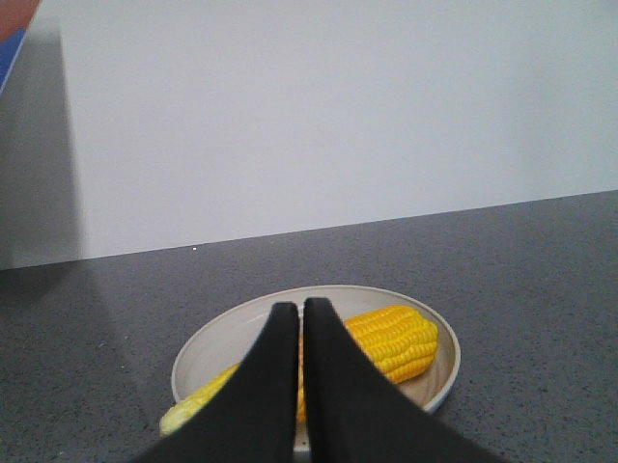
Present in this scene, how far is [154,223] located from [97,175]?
10.4 cm

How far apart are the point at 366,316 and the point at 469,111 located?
42.8 centimetres

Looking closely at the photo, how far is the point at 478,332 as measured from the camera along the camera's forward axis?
1.205ft

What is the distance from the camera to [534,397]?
0.948 ft

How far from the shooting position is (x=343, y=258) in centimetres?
55.2

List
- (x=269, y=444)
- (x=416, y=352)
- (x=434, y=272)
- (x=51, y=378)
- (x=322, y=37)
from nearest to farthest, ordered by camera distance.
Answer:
(x=269, y=444) < (x=416, y=352) < (x=51, y=378) < (x=434, y=272) < (x=322, y=37)

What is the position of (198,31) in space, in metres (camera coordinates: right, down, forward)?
(-0.129, -0.244, 0.631)

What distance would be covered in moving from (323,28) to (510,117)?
0.287 meters

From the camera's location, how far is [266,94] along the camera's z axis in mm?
655

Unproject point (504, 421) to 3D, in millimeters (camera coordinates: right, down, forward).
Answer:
(119, 118, 274)

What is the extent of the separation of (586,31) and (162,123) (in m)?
0.590

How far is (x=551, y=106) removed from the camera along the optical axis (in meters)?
0.664

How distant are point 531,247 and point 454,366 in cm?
26.7

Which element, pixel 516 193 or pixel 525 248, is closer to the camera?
pixel 525 248

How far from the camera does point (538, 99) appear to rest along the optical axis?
26.02 inches

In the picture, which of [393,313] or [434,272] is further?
[434,272]

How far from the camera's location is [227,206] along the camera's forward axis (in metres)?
0.695

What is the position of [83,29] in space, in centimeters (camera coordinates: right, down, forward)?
(-27.9, -24.5, 62.9)

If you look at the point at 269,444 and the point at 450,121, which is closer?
the point at 269,444

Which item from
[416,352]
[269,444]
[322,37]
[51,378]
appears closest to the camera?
[269,444]

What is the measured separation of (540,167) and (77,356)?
0.630 metres

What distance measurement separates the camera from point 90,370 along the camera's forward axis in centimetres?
39.3

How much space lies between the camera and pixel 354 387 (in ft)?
0.254
